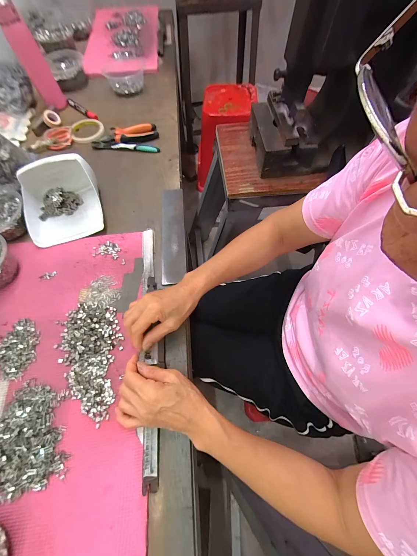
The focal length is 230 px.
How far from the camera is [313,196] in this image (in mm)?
348

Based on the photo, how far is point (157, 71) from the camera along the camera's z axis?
2.684ft

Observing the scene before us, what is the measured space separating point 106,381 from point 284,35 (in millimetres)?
2182

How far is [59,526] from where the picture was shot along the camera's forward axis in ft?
0.952

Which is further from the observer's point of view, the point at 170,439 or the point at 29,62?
the point at 29,62

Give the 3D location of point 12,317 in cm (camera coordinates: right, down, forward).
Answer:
(-35.1, 7.1, 41.1)

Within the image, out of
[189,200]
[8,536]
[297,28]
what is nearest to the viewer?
[8,536]

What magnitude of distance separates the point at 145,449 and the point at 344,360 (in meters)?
0.291

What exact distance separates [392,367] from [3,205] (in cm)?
73.4

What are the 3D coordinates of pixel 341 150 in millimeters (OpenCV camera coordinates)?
(336, -322, 584)

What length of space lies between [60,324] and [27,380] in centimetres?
9.4

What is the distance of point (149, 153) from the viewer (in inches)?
23.81

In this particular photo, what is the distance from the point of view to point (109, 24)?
3.072ft

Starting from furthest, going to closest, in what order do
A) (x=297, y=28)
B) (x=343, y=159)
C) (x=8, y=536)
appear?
(x=343, y=159)
(x=297, y=28)
(x=8, y=536)

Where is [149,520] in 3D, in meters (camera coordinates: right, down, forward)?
(-0.077, 0.316, 0.300)

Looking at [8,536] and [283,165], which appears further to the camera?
[283,165]

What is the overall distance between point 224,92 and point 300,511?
5.073ft

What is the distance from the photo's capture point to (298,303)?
1.566ft

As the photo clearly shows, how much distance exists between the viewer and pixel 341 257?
303 millimetres

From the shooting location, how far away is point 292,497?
0.270 meters

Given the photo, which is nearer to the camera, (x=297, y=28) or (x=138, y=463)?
(x=138, y=463)

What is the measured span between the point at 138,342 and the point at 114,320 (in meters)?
0.084

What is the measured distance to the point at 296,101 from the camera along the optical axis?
51.7 centimetres
